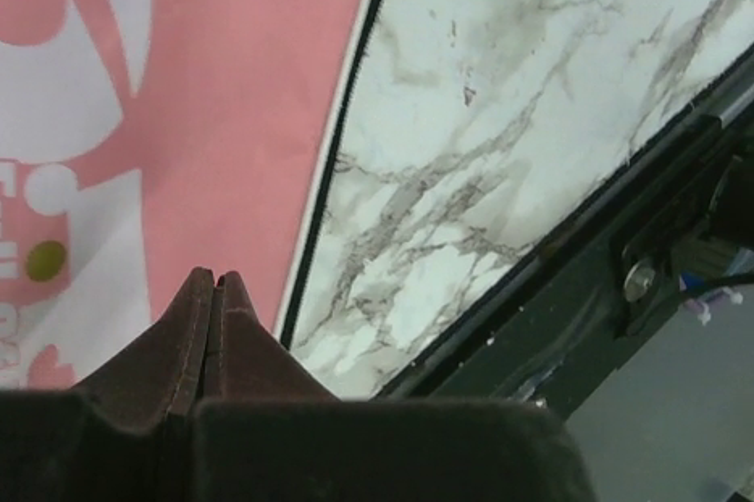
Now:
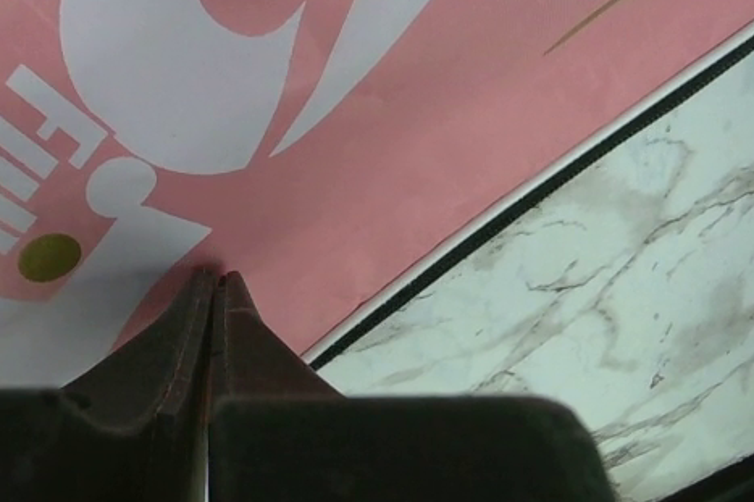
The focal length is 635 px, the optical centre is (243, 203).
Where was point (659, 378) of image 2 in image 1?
[471, 92]
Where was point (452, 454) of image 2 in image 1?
on the gripper
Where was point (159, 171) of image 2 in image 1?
moved
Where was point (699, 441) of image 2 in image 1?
[550, 166]
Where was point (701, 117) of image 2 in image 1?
out of view
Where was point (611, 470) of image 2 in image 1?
[467, 213]
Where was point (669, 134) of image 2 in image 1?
out of view
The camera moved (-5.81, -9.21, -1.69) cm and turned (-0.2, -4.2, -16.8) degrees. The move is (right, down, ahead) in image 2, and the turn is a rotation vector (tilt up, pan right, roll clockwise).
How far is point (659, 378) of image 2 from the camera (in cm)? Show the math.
Same point in image 1: (471, 92)
Lens distortion: small
Without the rotation = (471, 92) rotated by (0.2, 4.2, 16.8) degrees = (548, 166)
Disparity in y = 166 − 378 = -212 px
Pixels from centre = 166 − 203 = -37 px
Depth = (focal length × move down − pixels from centre × move ahead) / disparity = (635 × (-9.21) − (-37) × (-1.69)) / (-212) = (-5848.35 − 62.53) / (-212) = -5910.88 / (-212) = 27.9 cm
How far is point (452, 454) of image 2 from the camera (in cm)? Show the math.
Same point in image 1: it moves with the camera, so can't triangulate
Estimated depth ≈ 3.2 cm
